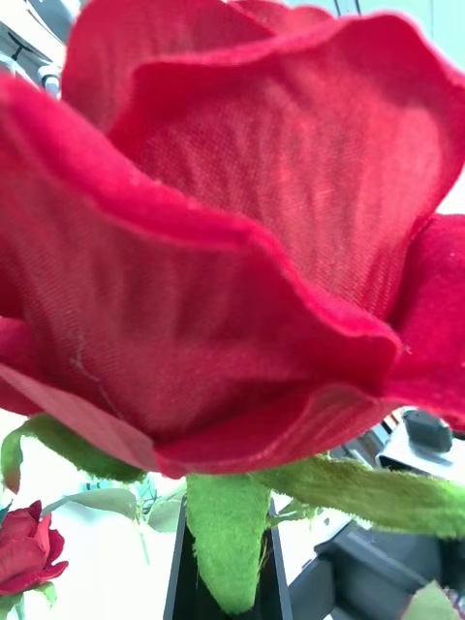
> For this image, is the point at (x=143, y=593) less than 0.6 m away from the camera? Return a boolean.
true
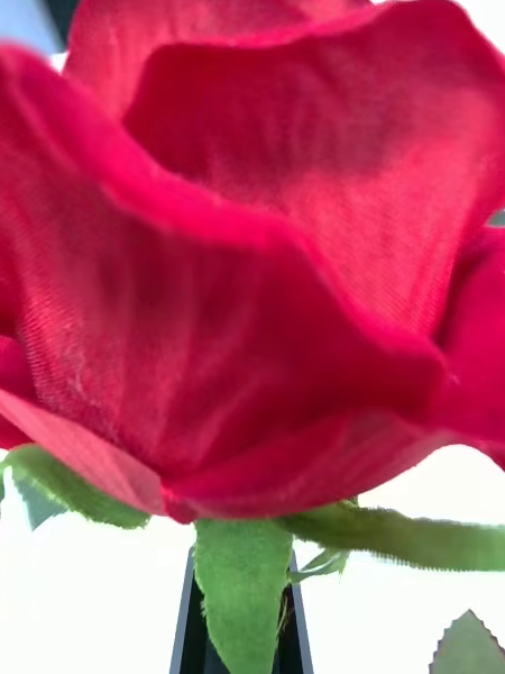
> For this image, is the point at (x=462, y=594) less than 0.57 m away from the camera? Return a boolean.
true
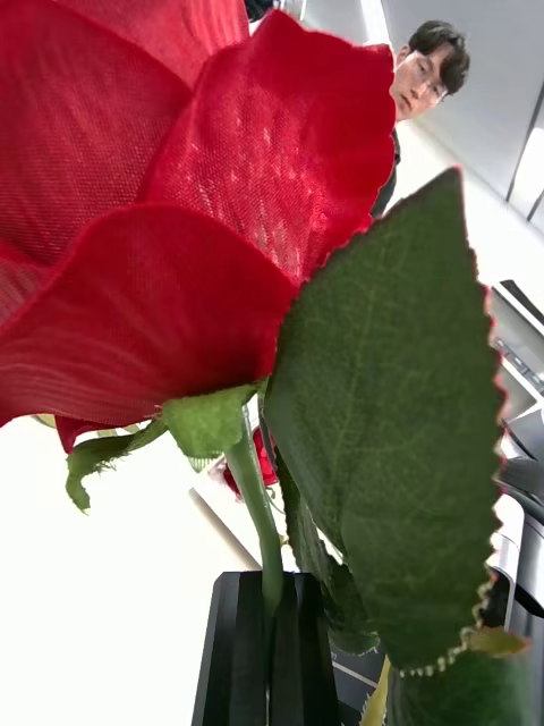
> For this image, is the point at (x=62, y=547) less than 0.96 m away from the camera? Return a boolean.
true
